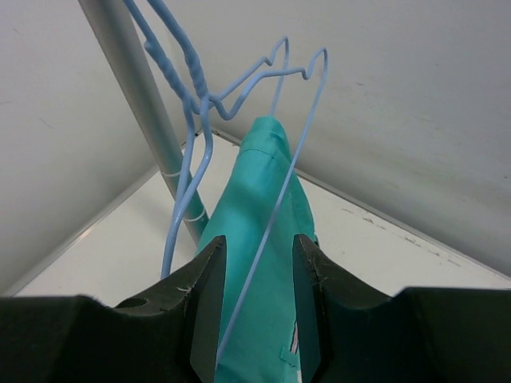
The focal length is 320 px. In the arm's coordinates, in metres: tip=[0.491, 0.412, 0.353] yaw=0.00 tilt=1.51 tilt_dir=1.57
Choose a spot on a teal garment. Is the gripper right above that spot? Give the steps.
Teal garment: pixel (258, 355)
Spot straight below the gripper: (274, 345)
Offset right in the image ≈ -0.013 m
Offset up in the image ≈ -0.015 m
Image right, in the arm's axes = (cos(yaw), sin(yaw)) = (cos(0.00), sin(0.00)) = (1.000, 0.000)
Image up, in the arm's axes = (-sin(yaw), cos(yaw)) = (0.000, 1.000)
Move = offset right × image right + offset up × image up = -0.013 × (1.000, 0.000) + (-0.015) × (0.000, 1.000) = (-0.013, -0.015) m
Goal = tip + move = (0.491, 0.412) + (-0.013, -0.015) = (0.478, 0.397) m
Length of the move = √((-0.013)² + (-0.015)²) = 0.01985 m
Lined up (within 0.02 m)? 0.01985 < 0.02, so yes
